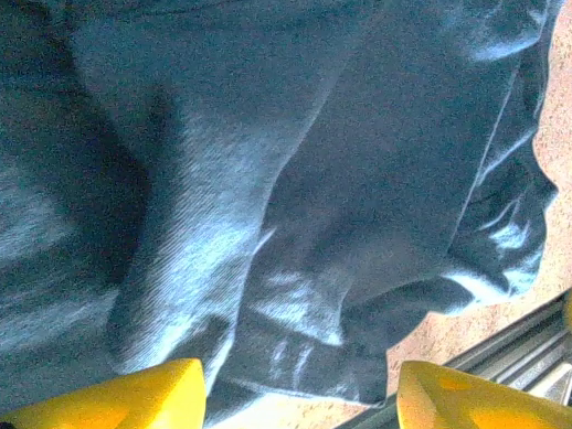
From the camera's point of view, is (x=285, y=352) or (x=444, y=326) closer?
(x=285, y=352)

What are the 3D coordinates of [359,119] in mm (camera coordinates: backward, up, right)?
(-160, 35, 27)

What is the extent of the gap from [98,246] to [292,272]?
62 millimetres

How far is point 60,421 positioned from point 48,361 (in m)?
0.053

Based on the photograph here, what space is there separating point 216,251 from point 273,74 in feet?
0.157

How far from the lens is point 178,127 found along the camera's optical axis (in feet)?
0.322

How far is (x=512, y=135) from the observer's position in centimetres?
21.7

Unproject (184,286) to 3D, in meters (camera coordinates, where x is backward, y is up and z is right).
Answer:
(-0.107, -0.018, -0.025)

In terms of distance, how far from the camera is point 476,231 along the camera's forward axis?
0.717 ft

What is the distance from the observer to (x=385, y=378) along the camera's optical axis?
0.181 m

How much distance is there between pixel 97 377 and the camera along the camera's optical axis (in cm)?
12.1

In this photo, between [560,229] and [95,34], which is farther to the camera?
[560,229]

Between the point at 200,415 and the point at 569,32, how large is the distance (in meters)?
0.292

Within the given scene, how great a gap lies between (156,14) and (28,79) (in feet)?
0.102

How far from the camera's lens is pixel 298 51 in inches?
4.56

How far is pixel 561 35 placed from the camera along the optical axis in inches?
9.81

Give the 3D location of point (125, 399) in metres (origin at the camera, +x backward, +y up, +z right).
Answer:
(-0.072, -0.031, -0.027)

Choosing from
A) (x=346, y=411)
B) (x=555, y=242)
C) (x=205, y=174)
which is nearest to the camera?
(x=205, y=174)

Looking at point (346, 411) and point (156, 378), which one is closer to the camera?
point (156, 378)

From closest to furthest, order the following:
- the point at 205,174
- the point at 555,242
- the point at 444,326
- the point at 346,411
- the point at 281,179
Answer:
the point at 205,174
the point at 281,179
the point at 346,411
the point at 444,326
the point at 555,242

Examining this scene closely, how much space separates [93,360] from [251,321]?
0.048 metres

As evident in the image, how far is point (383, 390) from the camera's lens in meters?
0.179

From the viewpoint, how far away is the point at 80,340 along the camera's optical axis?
0.377 feet
